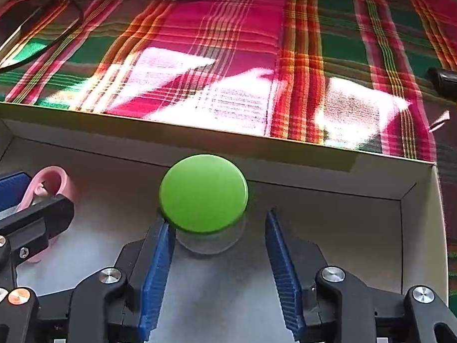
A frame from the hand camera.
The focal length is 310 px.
(1) In pixel coordinates, is x of the green-domed button at (204,191) minus x of the pink clip negative or positive?
Solution: positive
(2) Looking at this photo directly, which side of the picture is the pink clip on, left or right?
Solution: left
